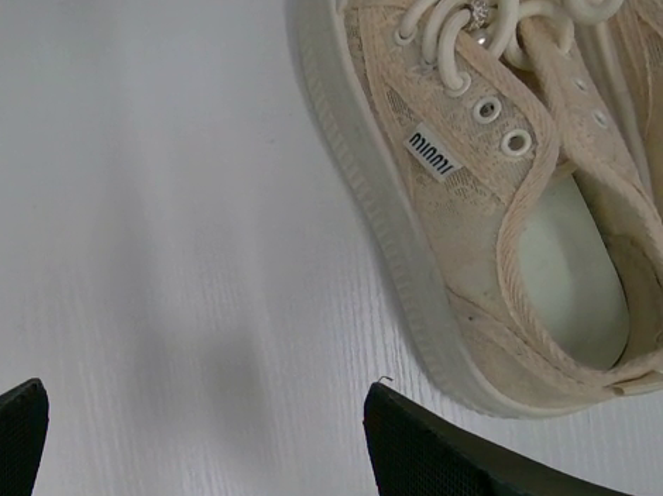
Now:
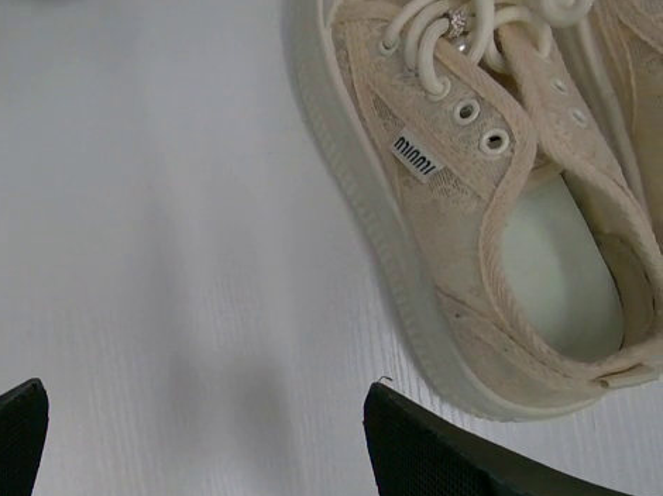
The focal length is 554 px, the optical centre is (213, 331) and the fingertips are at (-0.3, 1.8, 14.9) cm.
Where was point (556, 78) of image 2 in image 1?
[576, 76]
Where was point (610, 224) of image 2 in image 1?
[620, 226]
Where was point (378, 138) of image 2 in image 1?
[391, 133]
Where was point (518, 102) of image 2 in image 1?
[541, 102]
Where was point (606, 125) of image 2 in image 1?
[620, 124]
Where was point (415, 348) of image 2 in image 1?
[418, 344]
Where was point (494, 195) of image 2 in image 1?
[514, 198]
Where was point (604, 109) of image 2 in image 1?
[617, 106]
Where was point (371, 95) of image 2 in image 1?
[385, 87]
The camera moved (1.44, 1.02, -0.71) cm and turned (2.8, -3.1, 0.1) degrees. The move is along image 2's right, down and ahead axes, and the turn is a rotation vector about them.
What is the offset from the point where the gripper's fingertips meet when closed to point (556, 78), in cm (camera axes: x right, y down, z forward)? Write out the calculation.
Same point in image 1: (576, 76)
Lens distortion: small
Without the rotation = (576, 76) rotated by (-2.8, 3.1, -0.1) degrees = (612, 99)
Shift in x = 612 - 556 = 56 px
Pixels from centre = 612 - 213 = 399 px
Depth = (focal length × move right - pixels from centre × move ahead) / shift = (554 × 1.44 - 399 × (-0.71)) / 56 = (797.76 - (-283.29)) / 56 = 1081.05 / 56 = 19.3 cm
Right of the camera ≈ 12.1 cm
Down from the camera ≈ -9.0 cm
From the fingertips = (right, down, depth) - fingertips = (12.1, -9.0, 19.3) - (-0.3, 1.8, 14.9) = (12.4, -10.8, 4.4) cm
If I closed now, would that point be between the fingertips? no
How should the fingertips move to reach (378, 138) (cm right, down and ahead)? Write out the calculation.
Same point in image 1: (391, 133)
Lens distortion: small
Without the rotation = (391, 133) rotated by (-2.8, 3.1, -0.1) degrees = (421, 159)
Shift in x = 421 - 378 = 43 px
Pixels from centre = 421 - 213 = 208 px
Depth = (focal length × move right - pixels from centre × move ahead) / shift = (554 × 1.44 - 208 × (-0.71)) / 43 = (797.76 - (-147.68)) / 43 = 945.44 / 43 = 22.0 cm
Right of the camera = (x - centre x) × depth / focal length = (378 - 213) × 22.0 / 554 = 6.6 cm
Down from the camera = (y - centre y) × depth / focal length = (138 - 331) × 22.0 / 554 = -7.7 cm
From the fingertips = (right, down, depth) - fingertips = (6.6, -7.7, 22.0) - (-0.3, 1.8, 14.9) = (6.9, -9.5, 7.1) cm
If I closed now, would that point be between the fingertips? no
